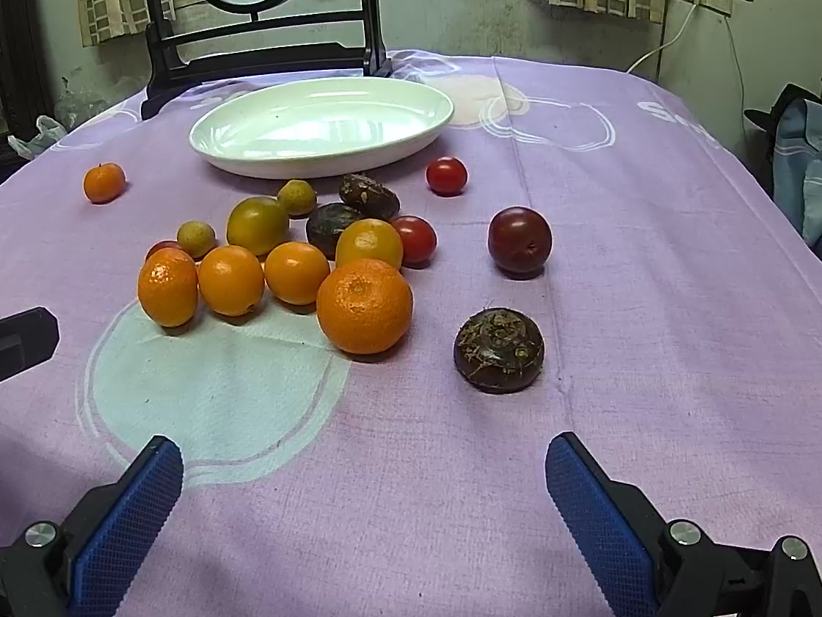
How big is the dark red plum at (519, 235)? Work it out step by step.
Actual size ≈ 4.1 cm
Edge pixels: (519, 206), (519, 278)
Apparent size = 278 - 206 = 72 px
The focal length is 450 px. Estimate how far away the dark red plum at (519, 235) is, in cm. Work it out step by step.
Depth = focal length * actual size / apparent size = 450 * 4.1 / 72 = 25.6 cm
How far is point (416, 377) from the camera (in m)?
0.206
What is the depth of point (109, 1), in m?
0.864
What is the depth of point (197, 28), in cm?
110.3
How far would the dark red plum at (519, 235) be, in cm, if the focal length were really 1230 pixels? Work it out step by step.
Depth = focal length * actual size / apparent size = 1230 * 4.1 / 72 = 70.0 cm
